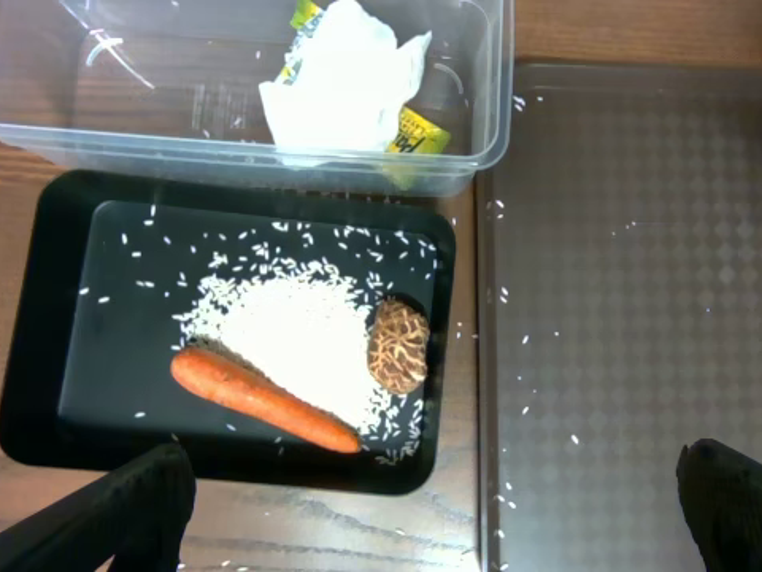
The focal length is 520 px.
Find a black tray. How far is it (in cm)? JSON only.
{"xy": [92, 348], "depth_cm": 35.5}
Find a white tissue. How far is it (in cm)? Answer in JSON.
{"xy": [332, 112], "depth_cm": 34.2}
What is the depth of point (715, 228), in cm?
39.5
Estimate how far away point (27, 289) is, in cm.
32.9
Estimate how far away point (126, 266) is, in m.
0.363
